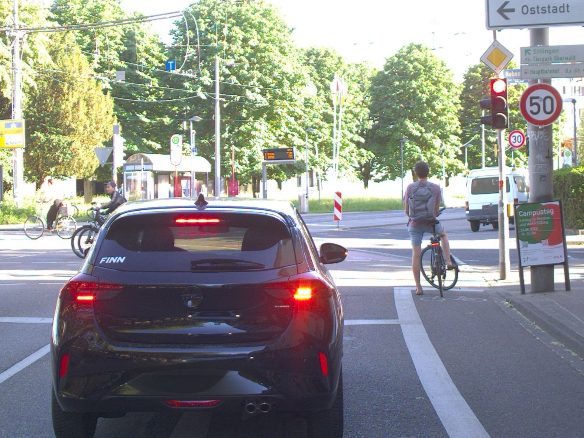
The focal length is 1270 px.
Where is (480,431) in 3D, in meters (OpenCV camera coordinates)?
(1.18, 1.32, 7.99)

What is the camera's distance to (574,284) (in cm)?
1972

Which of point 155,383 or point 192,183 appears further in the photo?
point 192,183

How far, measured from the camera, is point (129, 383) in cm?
688

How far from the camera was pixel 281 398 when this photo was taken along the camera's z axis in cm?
693

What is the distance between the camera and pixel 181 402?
6872 mm

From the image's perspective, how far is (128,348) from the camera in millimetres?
6947

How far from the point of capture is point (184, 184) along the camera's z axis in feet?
208

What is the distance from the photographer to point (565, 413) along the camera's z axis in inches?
344

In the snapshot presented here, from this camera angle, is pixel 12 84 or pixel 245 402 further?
pixel 12 84

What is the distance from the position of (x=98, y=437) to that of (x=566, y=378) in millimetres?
4371

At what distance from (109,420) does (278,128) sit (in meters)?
70.4

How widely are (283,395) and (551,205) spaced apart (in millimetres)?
32853

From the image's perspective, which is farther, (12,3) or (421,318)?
(12,3)

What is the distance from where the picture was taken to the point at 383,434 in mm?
7945

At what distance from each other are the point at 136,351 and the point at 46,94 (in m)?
58.4

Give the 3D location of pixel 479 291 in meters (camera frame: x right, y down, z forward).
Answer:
(2.72, 1.04, 18.53)

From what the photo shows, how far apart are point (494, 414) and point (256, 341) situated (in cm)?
247

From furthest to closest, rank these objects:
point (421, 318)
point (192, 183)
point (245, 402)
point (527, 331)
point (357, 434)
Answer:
point (192, 183)
point (421, 318)
point (527, 331)
point (357, 434)
point (245, 402)

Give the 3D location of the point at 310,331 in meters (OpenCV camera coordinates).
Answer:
(0.10, 0.62, 7.02)

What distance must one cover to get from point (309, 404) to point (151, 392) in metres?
0.87

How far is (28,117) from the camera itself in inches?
2162

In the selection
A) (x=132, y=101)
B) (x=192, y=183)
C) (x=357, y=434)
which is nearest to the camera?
(x=357, y=434)
